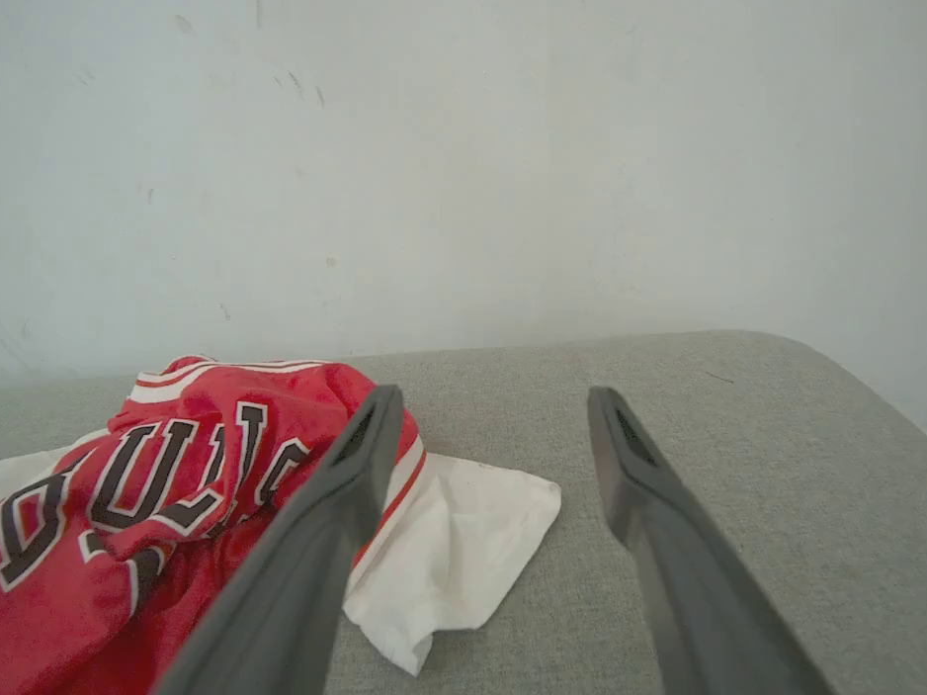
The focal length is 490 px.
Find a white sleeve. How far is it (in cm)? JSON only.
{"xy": [465, 535], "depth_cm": 23.8}
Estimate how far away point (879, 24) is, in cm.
40.8
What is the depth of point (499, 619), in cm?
20.3
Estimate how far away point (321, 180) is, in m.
0.46
